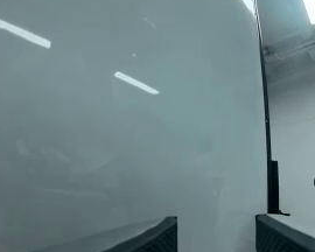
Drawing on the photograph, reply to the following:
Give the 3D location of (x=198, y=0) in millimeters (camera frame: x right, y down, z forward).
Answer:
(62, -233, 282)

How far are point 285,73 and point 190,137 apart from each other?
3576 millimetres

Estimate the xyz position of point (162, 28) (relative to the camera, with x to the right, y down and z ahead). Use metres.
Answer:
(0.001, -0.127, 0.220)

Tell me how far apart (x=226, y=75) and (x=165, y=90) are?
0.481 feet

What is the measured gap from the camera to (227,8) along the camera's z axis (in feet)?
1.159

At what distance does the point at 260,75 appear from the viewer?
0.390m

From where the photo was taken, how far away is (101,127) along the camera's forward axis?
0.524ft

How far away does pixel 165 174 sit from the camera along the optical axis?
0.186 metres

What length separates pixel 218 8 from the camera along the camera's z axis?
0.324m

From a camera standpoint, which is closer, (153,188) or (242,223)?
(153,188)

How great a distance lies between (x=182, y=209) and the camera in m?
0.188

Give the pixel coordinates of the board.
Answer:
(14,66)

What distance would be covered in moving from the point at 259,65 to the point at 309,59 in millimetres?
3155

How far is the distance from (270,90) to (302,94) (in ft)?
2.230

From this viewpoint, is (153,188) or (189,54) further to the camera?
(189,54)

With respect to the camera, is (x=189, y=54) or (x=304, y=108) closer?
(x=189, y=54)

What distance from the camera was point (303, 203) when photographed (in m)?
1.939

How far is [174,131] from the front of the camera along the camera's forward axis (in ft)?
0.667
